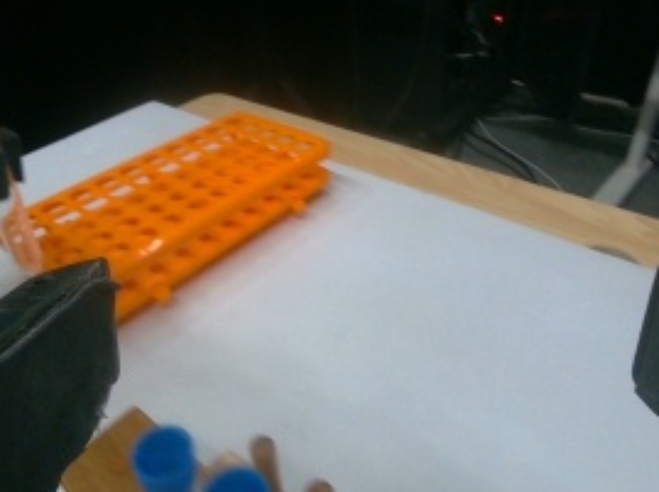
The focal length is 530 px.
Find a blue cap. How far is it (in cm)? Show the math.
Location: (162, 451)
Edge pixels: (133, 466), (194, 466)
Size in pixels = 194 - 133 = 61 px
True size ≈ 1.6 cm
Depth = focal length × true size / size in pixels = 530 × 1.6 / 61 = 13.9 cm
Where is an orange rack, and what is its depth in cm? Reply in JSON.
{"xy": [170, 206], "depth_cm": 38.3}
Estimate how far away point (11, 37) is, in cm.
105.9
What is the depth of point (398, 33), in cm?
152.5
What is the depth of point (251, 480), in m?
0.132
